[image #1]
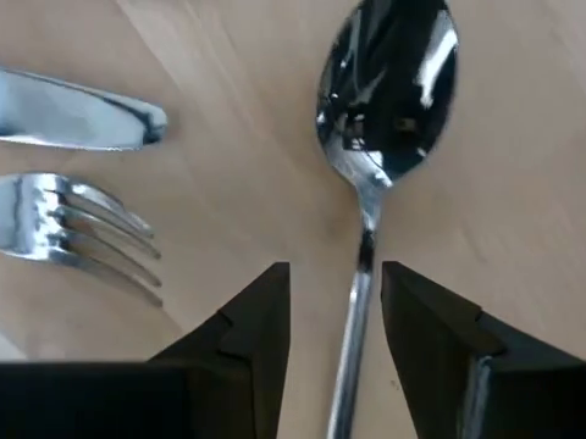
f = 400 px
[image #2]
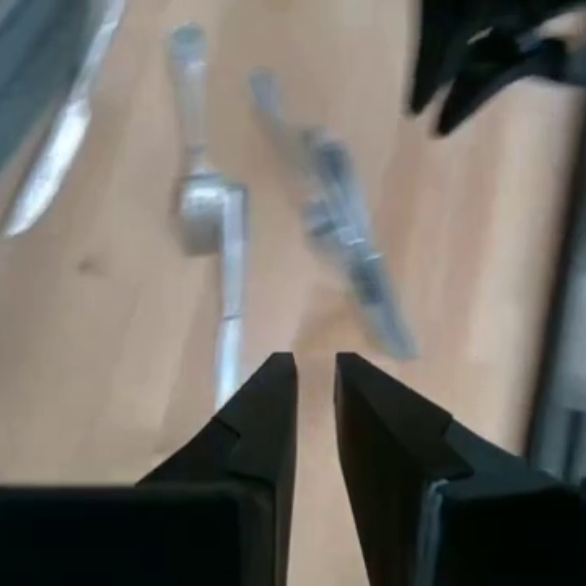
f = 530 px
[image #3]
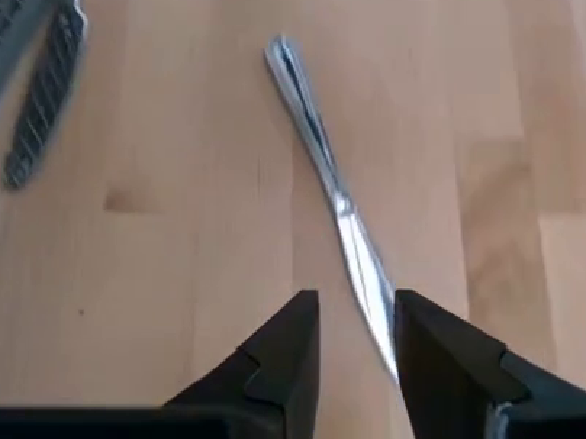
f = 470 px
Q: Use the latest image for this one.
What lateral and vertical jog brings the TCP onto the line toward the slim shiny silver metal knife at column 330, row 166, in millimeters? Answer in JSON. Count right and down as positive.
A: {"right_mm": -1, "down_mm": -1}
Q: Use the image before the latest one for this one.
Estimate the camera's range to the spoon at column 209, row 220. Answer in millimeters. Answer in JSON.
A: {"result_mm": 428}
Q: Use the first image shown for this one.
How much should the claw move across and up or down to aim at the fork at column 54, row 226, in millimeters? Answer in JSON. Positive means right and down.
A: {"right_mm": -83, "down_mm": -12}
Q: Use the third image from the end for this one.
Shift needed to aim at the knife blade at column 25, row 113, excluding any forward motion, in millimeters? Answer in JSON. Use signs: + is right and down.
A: {"right_mm": -86, "down_mm": -44}
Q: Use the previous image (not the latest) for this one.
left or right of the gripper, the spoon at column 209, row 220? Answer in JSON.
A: {"result": "left"}
